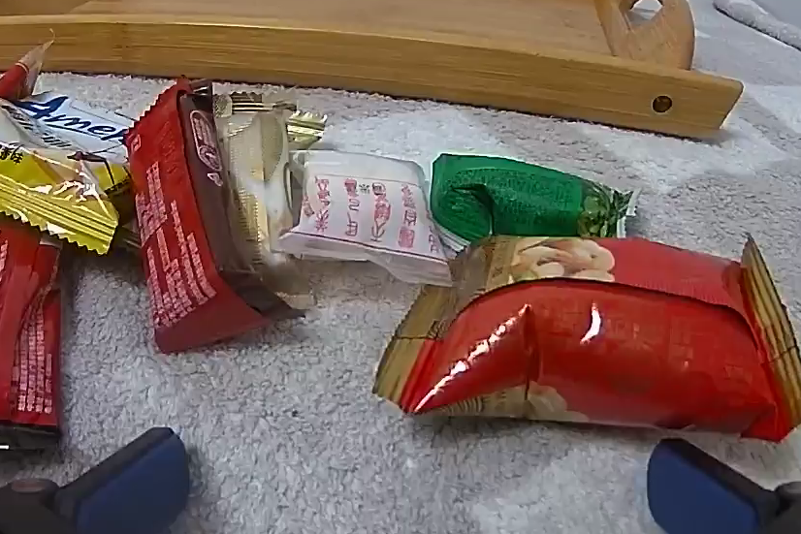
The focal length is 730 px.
More than 0.022 m wide: is that true of the red nut pouch @ (x=618, y=331)? Write 1 for yes and 0 for no.
1

Between the white packet @ (x=360, y=205) and the bamboo tray @ (x=343, y=30), what's closest to the camera?
the white packet

which is nearer, the green packet @ (x=483, y=196) or the red nut pouch @ (x=618, y=331)
the red nut pouch

